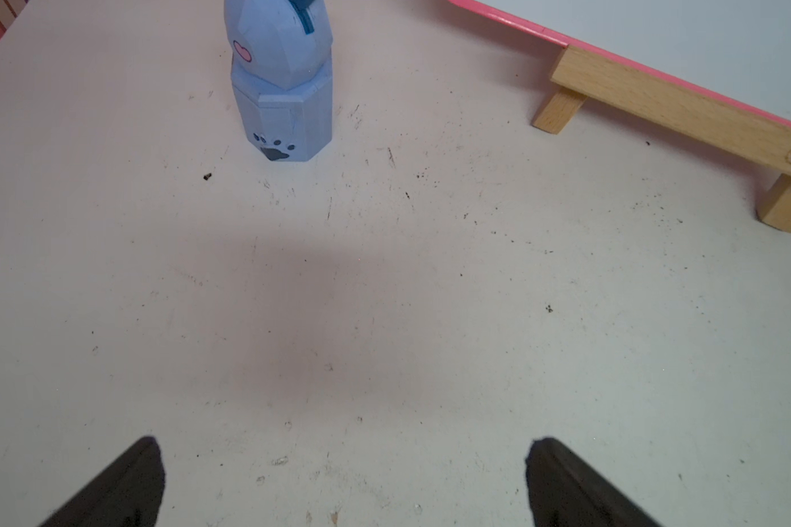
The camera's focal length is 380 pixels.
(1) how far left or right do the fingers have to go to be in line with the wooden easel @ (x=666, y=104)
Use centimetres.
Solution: Just about 18.1 cm right.
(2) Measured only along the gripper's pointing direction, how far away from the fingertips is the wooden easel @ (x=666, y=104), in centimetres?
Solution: Roughly 16.1 cm.
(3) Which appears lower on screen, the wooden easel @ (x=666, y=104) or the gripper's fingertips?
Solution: In the picture, the gripper's fingertips appear lower than the wooden easel @ (x=666, y=104).
